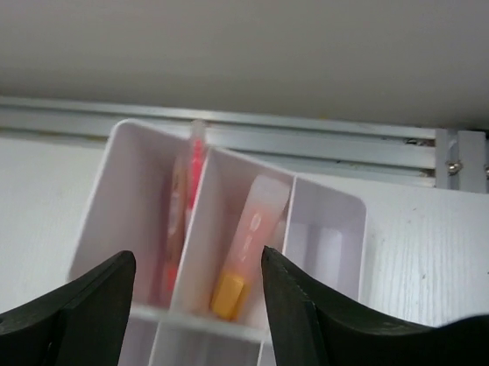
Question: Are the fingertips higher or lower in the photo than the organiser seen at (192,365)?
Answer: In the photo, the fingertips appear higher than the organiser seen at (192,365).

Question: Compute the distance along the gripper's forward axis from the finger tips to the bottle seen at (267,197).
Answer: Estimated 5.7 cm.

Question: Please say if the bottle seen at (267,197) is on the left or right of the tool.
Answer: My answer: right.

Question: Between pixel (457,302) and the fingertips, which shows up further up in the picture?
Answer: The fingertips are further up in the picture.

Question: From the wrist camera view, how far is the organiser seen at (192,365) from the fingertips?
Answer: Approximately 15.4 cm.

